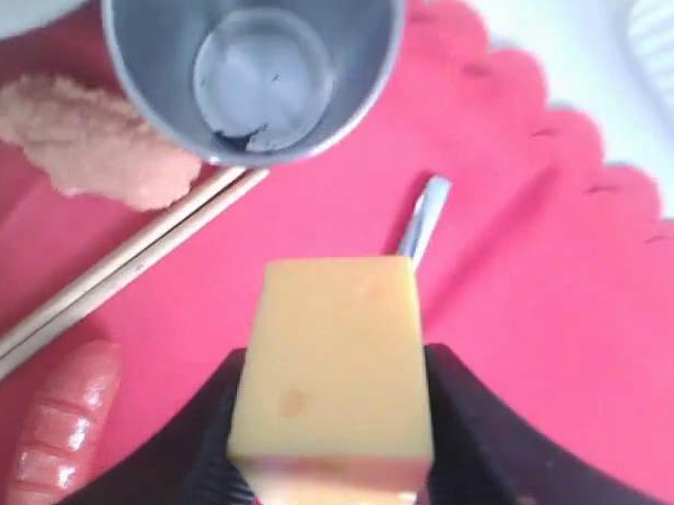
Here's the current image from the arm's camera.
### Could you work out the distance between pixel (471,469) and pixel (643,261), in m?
0.207m.

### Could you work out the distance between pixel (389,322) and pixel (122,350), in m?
0.166m.

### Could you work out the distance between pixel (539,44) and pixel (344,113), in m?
0.118m.

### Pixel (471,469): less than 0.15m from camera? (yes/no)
Yes.

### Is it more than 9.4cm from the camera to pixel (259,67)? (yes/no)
Yes.

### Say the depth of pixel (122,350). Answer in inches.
8.9in.

